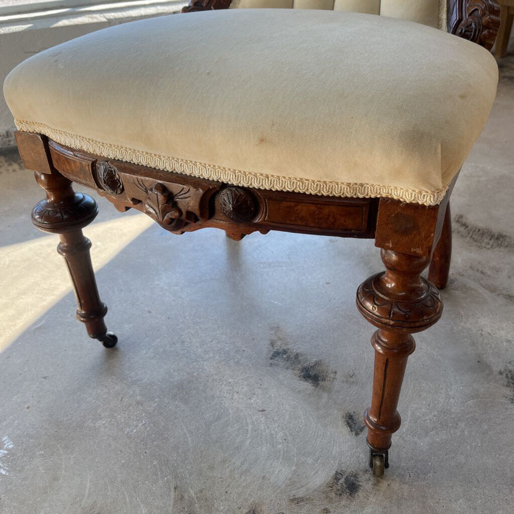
Measured end to end, the caster roller seen at 379,461 is approximately 0.035 meters.
In camera coordinates, the caster roller seen at 379,461 has a depth of 1.051 meters.
The true length of the decorative woven trim tape, not its pixel size, is 0.446 meters.
The distance from the camera to the front turned leg seen at 393,340 is 0.948 meters.
The true width of the caster roller seen at 379,461 is 0.024 meters.
The decorative woven trim tape has a width of 0.013 meters.
